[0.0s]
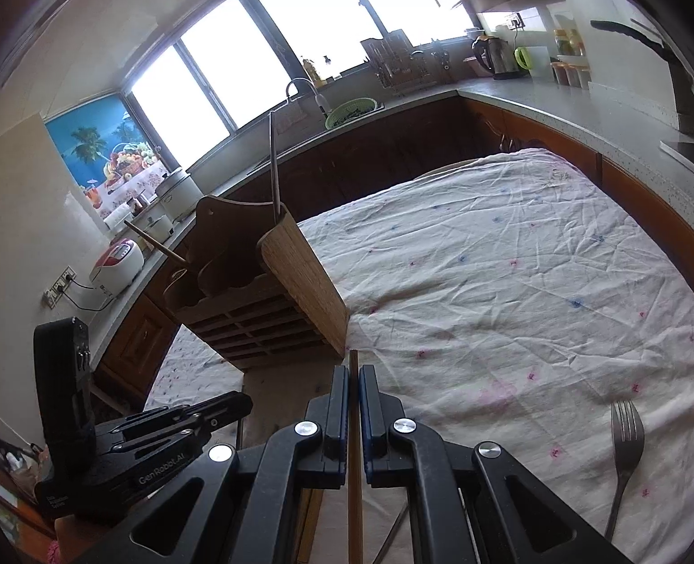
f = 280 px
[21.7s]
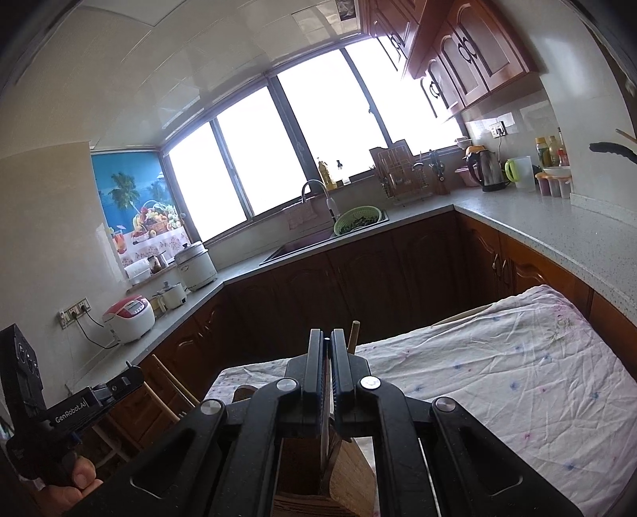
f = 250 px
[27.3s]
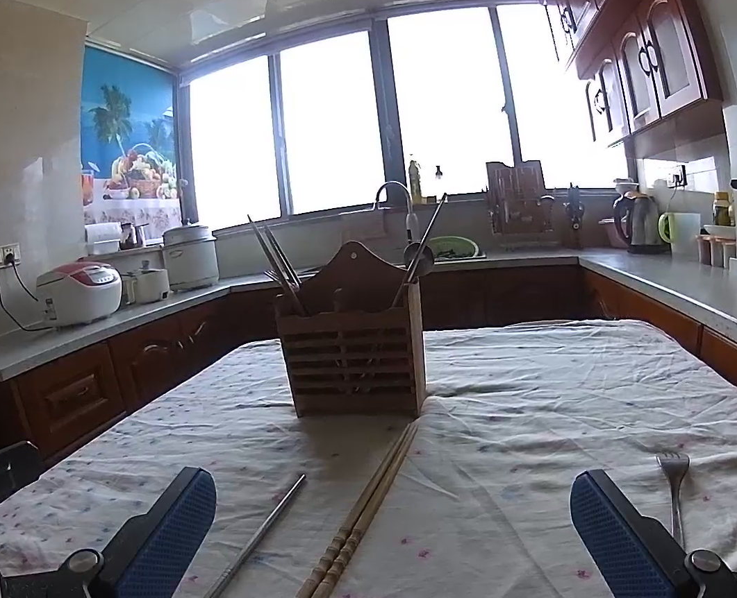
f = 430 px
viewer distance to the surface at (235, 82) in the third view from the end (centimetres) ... 157
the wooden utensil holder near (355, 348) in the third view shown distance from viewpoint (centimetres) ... 44
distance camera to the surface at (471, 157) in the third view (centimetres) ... 217
